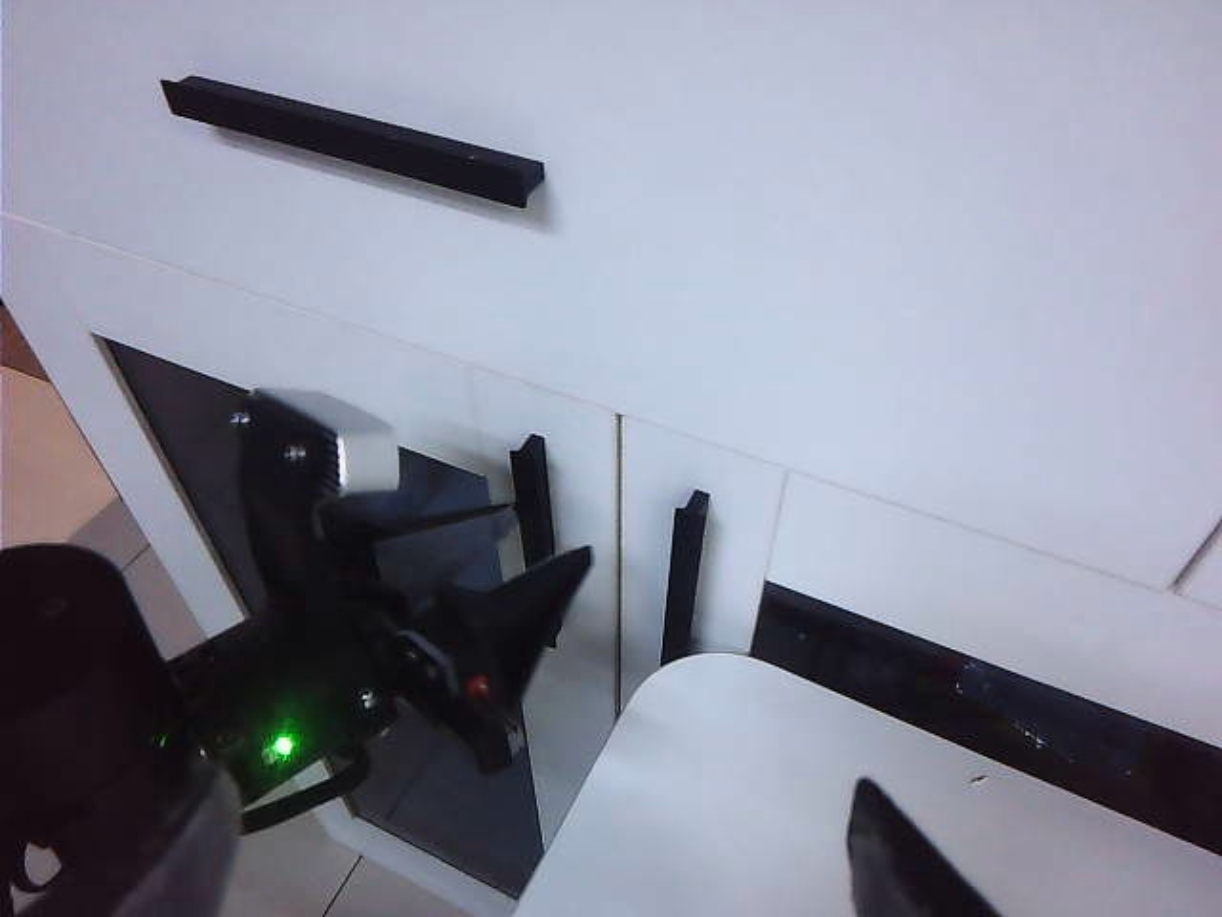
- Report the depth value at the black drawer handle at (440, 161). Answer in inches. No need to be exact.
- Estimated at 11 in.
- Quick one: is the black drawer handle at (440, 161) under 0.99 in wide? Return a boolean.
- true
